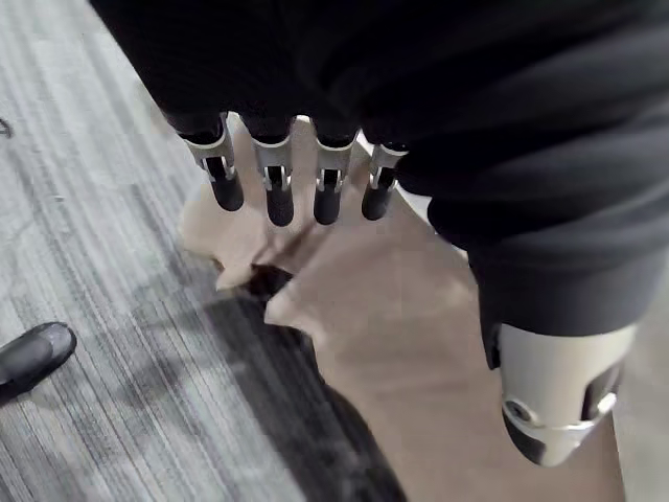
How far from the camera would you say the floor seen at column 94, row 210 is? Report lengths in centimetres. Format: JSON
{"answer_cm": 54.8}
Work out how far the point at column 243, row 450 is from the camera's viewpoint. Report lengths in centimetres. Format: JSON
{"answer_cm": 56.2}
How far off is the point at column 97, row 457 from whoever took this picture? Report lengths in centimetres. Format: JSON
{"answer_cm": 47.7}
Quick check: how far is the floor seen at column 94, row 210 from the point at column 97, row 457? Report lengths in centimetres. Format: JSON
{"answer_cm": 39.5}
